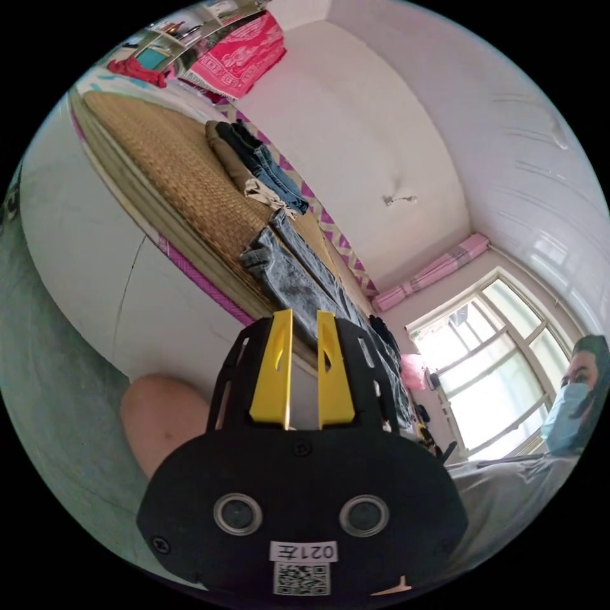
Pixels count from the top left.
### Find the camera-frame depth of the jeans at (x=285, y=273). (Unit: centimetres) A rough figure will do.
About 43 cm from the camera.

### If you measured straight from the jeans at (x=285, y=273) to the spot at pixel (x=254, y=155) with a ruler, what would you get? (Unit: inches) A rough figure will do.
About 19 in.

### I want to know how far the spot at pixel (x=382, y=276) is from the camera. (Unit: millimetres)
Roughly 3768 mm.

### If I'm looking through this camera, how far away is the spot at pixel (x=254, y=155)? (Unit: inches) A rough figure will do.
I'd say 19 in.

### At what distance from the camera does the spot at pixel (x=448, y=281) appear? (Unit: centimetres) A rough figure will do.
Depth: 302 cm.

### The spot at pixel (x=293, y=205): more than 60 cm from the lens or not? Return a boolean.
true

